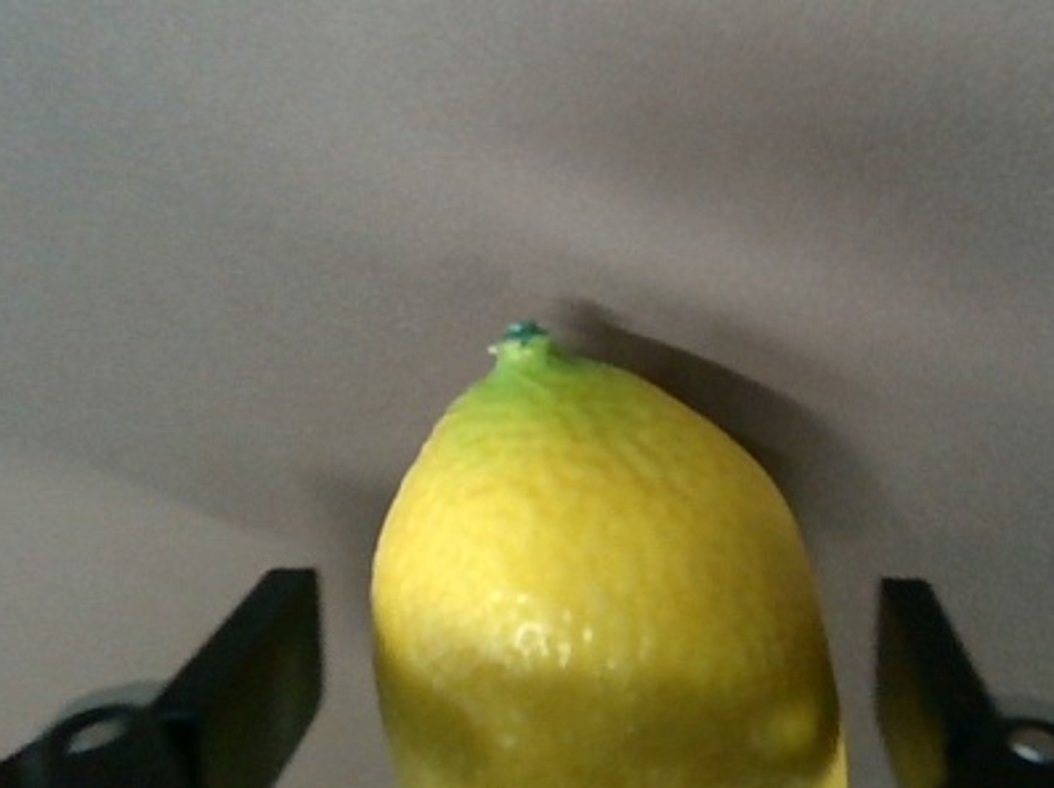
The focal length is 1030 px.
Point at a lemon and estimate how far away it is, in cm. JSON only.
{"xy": [606, 669], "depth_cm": 11.2}
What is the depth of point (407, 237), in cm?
16.1
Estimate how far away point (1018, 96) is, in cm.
14.7
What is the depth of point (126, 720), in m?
0.115
